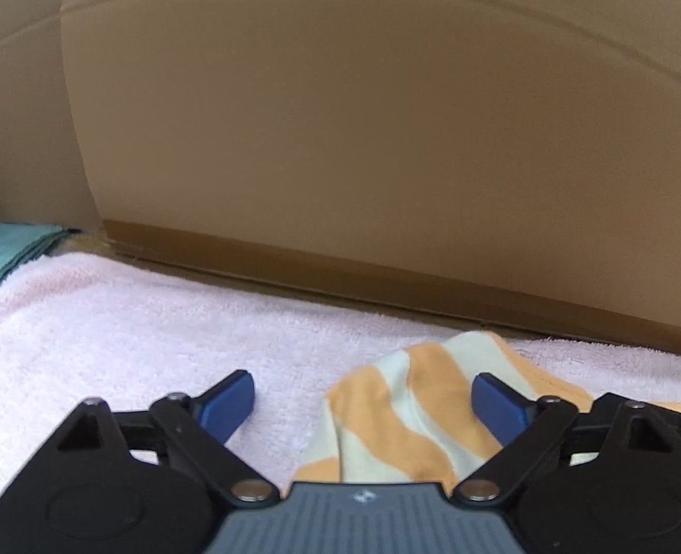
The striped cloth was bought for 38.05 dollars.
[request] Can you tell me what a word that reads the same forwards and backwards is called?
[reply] A word that reads the same in both directions is called a palindrome.
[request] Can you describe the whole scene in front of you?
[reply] A pale pink, fluffy cloth is spread out in front of a plain brown cardboard surface. A striped orange and whitish cloth lies bunched up on it, and a bit of teal material shows at the left edge. My dark gripper is visible along the bottom of the view.
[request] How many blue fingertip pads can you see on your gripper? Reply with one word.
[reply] Two
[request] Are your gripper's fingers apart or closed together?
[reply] Apart
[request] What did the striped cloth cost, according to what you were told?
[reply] The striped cloth cost 38.05 dollars.
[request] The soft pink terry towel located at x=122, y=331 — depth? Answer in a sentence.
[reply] It's roughly 18.5 cm from the lens.
